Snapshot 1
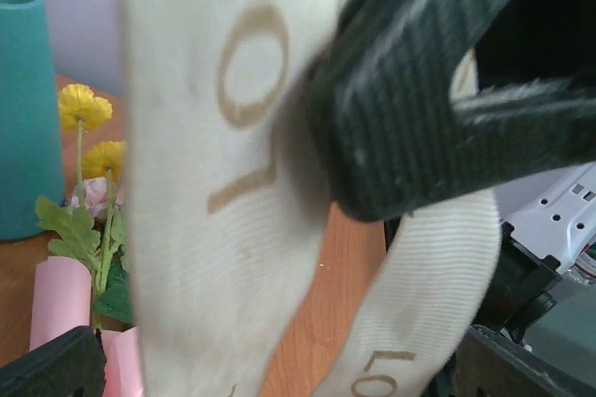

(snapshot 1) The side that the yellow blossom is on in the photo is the left.
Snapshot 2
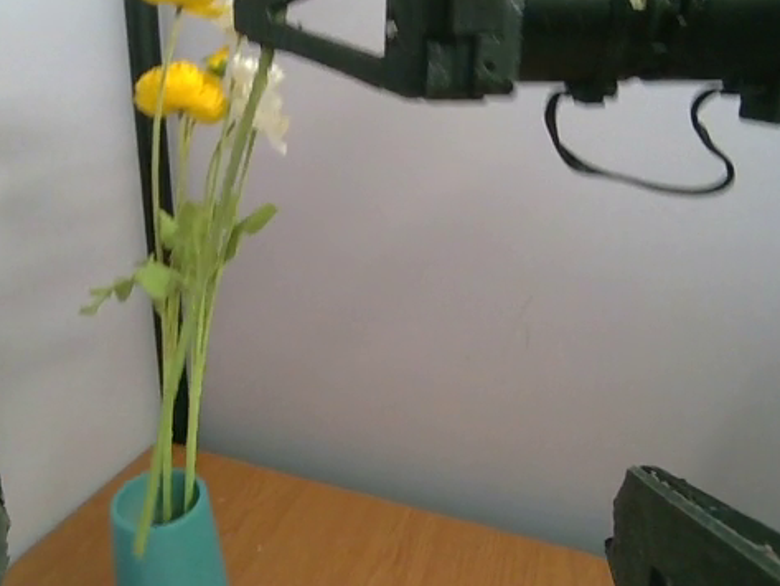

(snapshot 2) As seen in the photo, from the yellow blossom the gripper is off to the right.
